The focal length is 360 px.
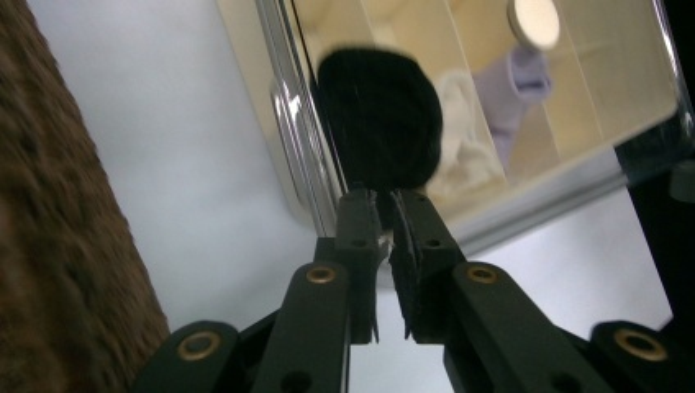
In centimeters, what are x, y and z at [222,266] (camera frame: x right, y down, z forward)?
(-6.3, 3.4, 17.6)

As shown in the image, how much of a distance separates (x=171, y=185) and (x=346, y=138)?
0.096 meters

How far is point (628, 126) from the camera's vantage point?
25.6cm

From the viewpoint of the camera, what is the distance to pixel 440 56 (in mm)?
213

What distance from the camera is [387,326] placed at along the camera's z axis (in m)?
0.214

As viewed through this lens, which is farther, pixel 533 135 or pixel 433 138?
pixel 533 135

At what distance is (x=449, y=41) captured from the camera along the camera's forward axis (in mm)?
206

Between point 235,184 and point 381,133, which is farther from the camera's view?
point 235,184

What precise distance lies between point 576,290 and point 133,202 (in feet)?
1.096

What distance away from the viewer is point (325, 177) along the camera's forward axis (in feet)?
0.386

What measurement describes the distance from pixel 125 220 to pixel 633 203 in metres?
0.449

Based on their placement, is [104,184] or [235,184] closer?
[104,184]

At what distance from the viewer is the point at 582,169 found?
0.326 meters

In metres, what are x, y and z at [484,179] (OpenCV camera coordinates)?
(0.075, -0.010, 0.194)

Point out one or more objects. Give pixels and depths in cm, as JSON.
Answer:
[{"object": "round white disc", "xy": [531, 22], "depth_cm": 18.2}]

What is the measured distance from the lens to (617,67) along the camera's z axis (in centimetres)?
26.7

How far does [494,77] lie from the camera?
19.7cm

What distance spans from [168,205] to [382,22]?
0.574 feet
